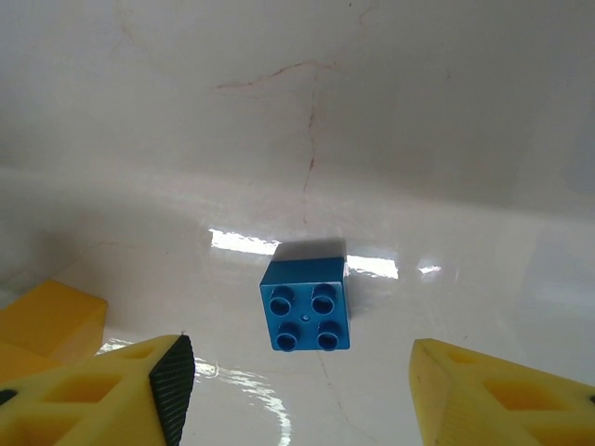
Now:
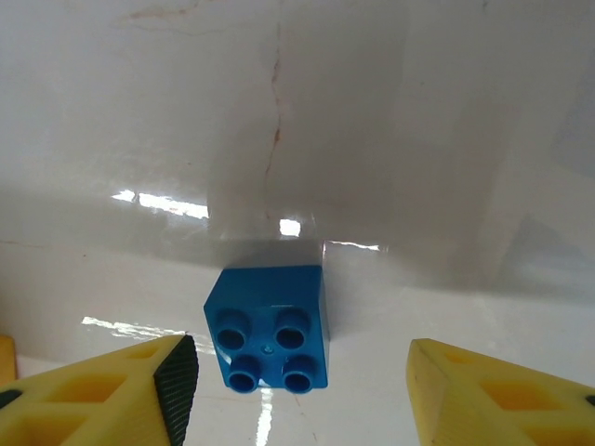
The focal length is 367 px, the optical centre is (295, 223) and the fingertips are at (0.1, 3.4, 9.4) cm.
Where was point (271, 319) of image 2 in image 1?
[308, 293]
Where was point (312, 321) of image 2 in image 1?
[339, 294]
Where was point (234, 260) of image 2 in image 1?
[279, 254]
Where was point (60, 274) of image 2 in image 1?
[148, 268]
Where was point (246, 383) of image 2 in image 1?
[290, 343]
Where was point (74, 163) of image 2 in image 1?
[167, 184]
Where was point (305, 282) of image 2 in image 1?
[333, 267]
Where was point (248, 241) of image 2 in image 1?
[290, 239]
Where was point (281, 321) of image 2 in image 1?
[316, 293]
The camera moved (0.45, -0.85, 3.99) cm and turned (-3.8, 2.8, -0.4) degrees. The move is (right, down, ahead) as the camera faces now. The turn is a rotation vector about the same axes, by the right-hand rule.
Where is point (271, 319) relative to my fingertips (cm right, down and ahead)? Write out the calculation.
Match in image 1: (308, 293)
Lens distortion: small
With the camera's turn undone = (308, 293) rotated by (3.8, -2.8, 0.4) degrees = (290, 268)
Disparity in y = 268 - 319 = -51 px
Pixels from centre = 268 - 223 = 45 px
Depth = (focal length · move down - pixels from centre · move ahead) / disparity = (367 · (-0.85) - 45 · 3.99) / (-51) = (-311.95 - 179.55) / (-51) = -491.5 / (-51) = 9.6 cm
Right of the camera = (x - centre x) · depth / focal length = (271 - 295) · 9.6 / 367 = -0.6 cm
Down from the camera = (y - centre y) · depth / focal length = (319 - 223) · 9.6 / 367 = 2.5 cm
Offset = (right, down, depth) - fingertips = (-0.6, 2.5, 9.6) - (0.1, 3.4, 9.4) = (-0.7, -0.9, 0.2) cm
Between the fingers? maybe
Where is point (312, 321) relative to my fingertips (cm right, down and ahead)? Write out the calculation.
Match in image 1: (339, 294)
Lens distortion: small
With the camera's turn undone = (339, 294) rotated by (3.8, -2.8, 0.4) degrees = (320, 269)
Disparity in y = 269 - 321 = -52 px
Pixels from centre = 269 - 223 = 46 px
Depth = (focal length · move down - pixels from centre · move ahead) / disparity = (367 · (-0.85) - 46 · 3.99) / (-52) = (-311.95 - 183.54) / (-52) = -495.49 / (-52) = 9.5 cm
Right of the camera = (x - centre x) · depth / focal length = (312 - 295) · 9.5 / 367 = 0.4 cm
Down from the camera = (y - centre y) · depth / focal length = (321 - 223) · 9.5 / 367 = 2.5 cm
Offset = (right, down, depth) - fingertips = (0.4, 2.5, 9.5) - (0.1, 3.4, 9.4) = (0.3, -0.9, 0.1) cm
Between the fingers? yes
